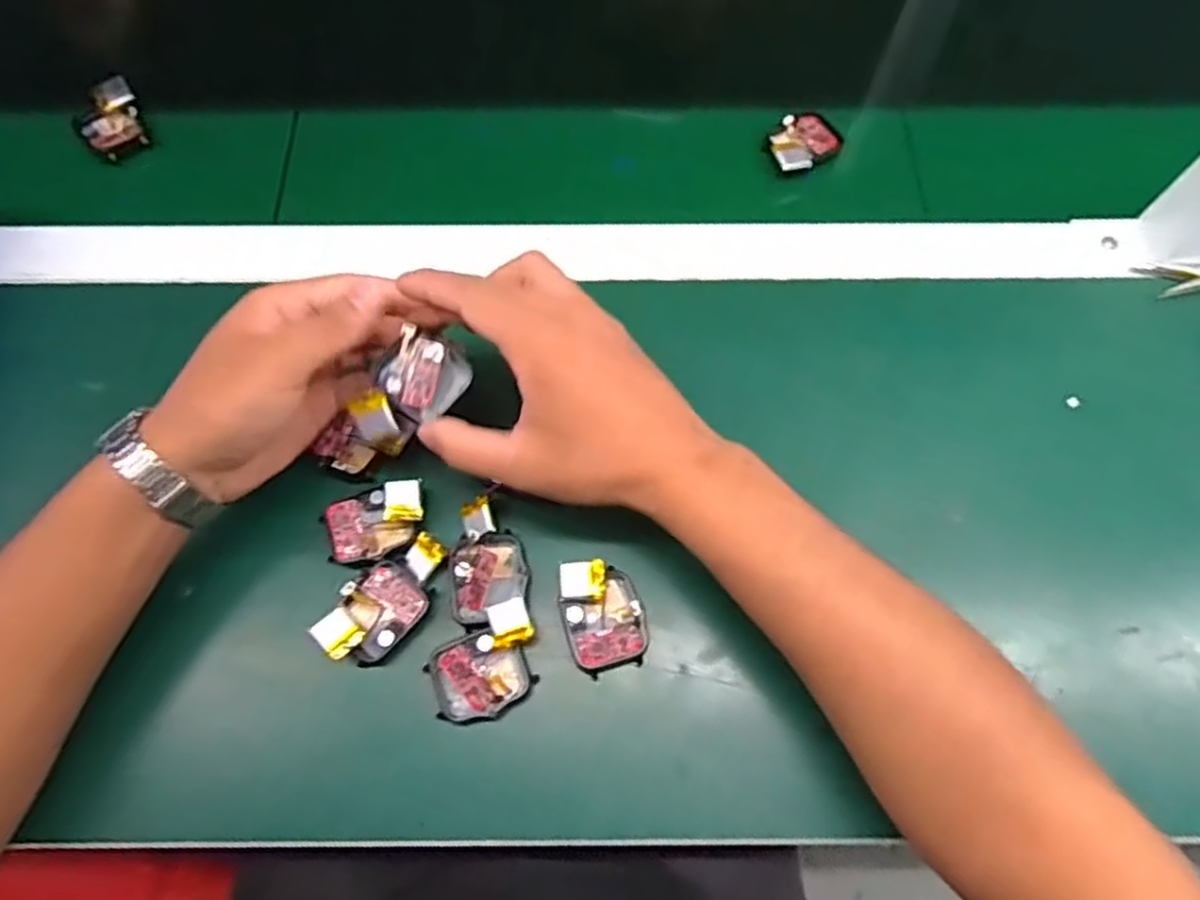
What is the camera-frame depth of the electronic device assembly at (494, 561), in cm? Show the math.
Edges: (477, 497), (487, 622)
Actual size across the line of sight ≈ 6.2 cm
Apparent size = √((487 - 477)² + (622 - 497)²) = 125 px
Focal length ≈ 730 px
Depth = focal length × actual size / apparent size = 730 × 6.2 / 125 = 36.2 cm
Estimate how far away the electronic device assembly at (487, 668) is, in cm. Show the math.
Edges: (490, 606), (489, 719)
Actual size across the line of sight ≈ 5.3 cm
Apparent size = √((490 - 489)² + (719 - 606)²) = 113 px
Depth = focal length × actual size / apparent size = 730 × 5.3 / 113 = 34.2 cm
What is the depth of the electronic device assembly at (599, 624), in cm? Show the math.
Edges: (594, 558), (594, 675)
Actual size across the line of sight ≈ 5.6 cm
Apparent size = 675 - 558 = 117 px
Depth = focal length × actual size / apparent size = 730 × 5.6 / 117 = 34.9 cm
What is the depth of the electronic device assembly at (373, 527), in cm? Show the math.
Edges: (327, 533), (424, 511)
Actual size across the line of sight ≈ 5.0 cm
Apparent size = √((424 - 327)² + (533 - 511)²) = 99 px
Depth = focal length × actual size / apparent size = 730 × 5.0 / 99 = 36.9 cm
